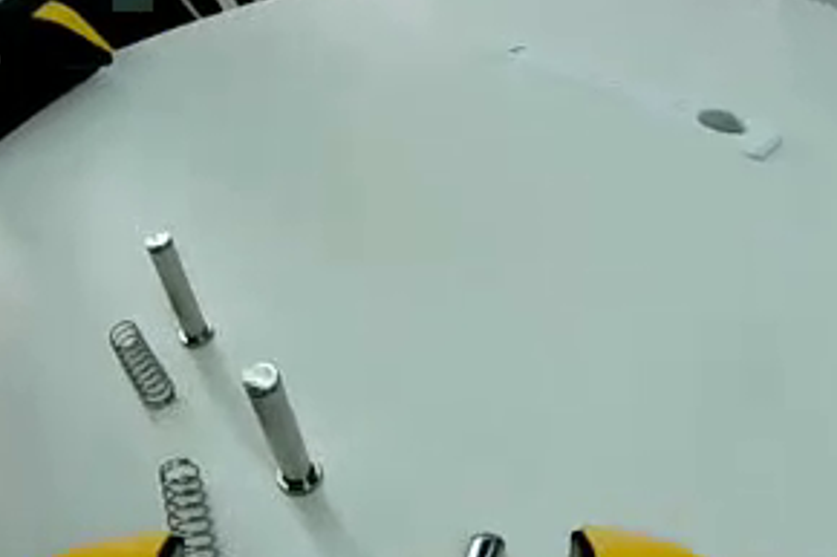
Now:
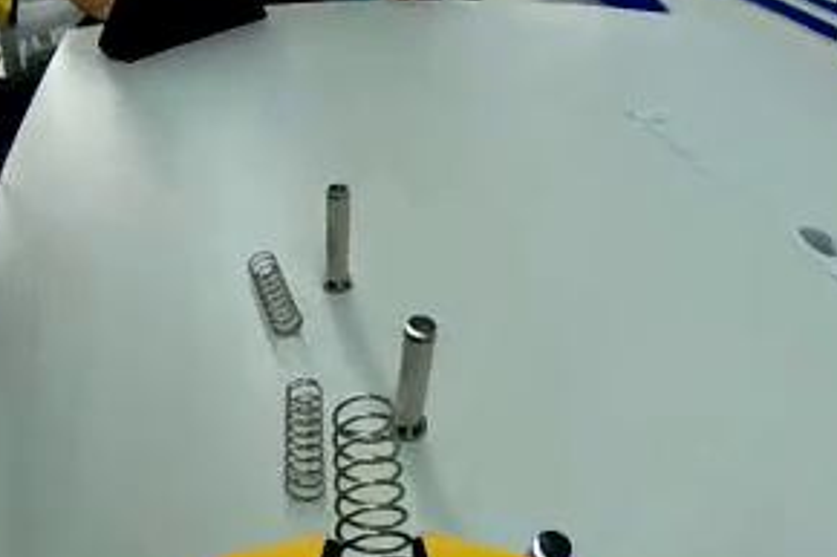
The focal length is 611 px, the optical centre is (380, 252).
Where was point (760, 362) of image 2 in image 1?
[690, 274]
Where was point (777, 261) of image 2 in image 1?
[680, 155]
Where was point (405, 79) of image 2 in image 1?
[246, 89]
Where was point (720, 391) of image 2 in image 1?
[652, 321]
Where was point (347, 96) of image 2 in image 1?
[190, 125]
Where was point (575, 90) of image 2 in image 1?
[425, 46]
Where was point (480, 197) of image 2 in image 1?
[341, 190]
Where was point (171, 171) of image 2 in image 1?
[26, 261]
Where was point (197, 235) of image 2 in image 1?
[59, 322]
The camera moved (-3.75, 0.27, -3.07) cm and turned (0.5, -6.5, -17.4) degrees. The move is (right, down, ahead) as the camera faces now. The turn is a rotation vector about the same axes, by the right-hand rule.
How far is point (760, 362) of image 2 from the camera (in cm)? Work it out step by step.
Same point in image 1: (690, 274)
Lens distortion: too large to triangulate
Depth by eye ≈ 29.0 cm
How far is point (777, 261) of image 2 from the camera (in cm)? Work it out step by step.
Same point in image 1: (680, 155)
Lens distortion: too large to triangulate
Depth by eye ≈ 37.4 cm
